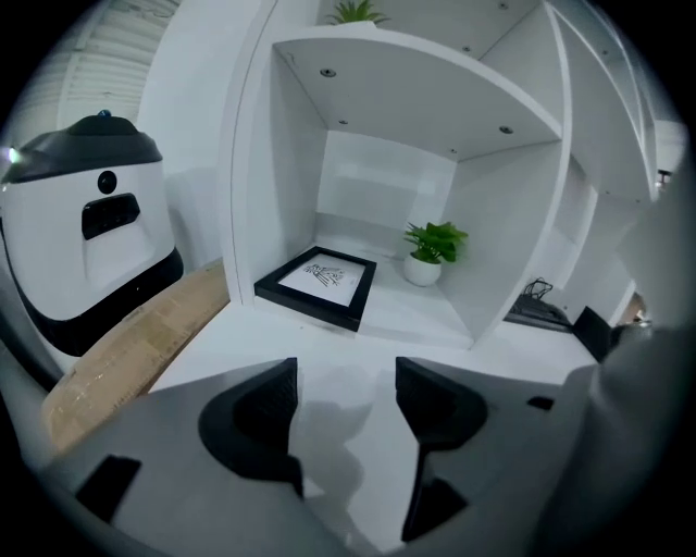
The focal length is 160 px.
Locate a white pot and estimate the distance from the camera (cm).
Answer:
(422, 271), 23.1 cm

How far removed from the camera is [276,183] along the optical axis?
14.7 centimetres

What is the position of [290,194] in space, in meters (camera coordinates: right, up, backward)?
(-0.071, 0.104, -0.185)

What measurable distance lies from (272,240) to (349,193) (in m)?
0.20

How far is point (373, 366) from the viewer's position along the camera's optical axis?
0.13 meters

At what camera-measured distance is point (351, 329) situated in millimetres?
141

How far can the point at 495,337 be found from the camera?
0.18m

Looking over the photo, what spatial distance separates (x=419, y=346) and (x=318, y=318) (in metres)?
0.10

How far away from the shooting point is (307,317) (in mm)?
156

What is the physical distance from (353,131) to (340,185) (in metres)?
0.10

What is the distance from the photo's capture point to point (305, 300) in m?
0.15

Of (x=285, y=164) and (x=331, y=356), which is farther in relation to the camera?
(x=285, y=164)

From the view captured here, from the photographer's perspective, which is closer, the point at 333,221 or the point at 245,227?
the point at 245,227

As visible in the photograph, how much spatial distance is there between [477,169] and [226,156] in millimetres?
317

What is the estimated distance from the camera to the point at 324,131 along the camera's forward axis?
224 mm

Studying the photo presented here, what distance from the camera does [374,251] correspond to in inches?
13.51

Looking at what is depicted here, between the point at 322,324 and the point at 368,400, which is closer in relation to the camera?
the point at 368,400

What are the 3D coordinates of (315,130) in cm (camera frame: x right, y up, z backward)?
(-4.6, 21.6, -18.9)
